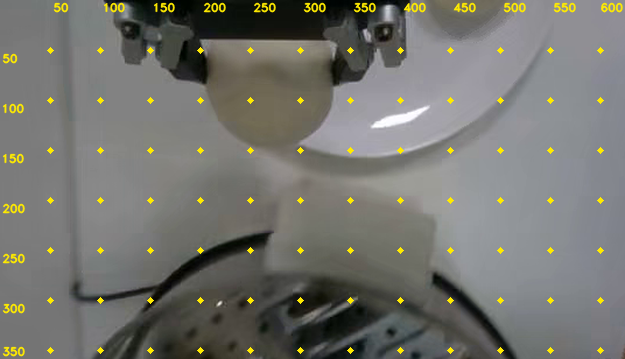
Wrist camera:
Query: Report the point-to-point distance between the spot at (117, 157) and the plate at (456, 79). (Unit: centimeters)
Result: 37.4 cm or so.
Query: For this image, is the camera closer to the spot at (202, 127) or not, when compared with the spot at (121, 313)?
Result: yes
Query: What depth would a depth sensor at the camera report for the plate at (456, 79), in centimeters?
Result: 36.2 cm, roughly.
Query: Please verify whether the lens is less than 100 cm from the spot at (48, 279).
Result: yes
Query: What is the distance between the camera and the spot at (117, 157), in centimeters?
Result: About 43.1 cm.
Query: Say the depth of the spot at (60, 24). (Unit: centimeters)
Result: Close to 40.2 cm.
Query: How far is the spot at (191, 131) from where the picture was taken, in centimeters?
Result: The camera is 41.4 cm from the spot at (191, 131).
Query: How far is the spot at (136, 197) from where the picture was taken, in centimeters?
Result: Somewhere near 43.9 cm.
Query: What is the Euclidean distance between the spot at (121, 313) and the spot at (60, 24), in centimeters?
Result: Roughly 35.7 cm.
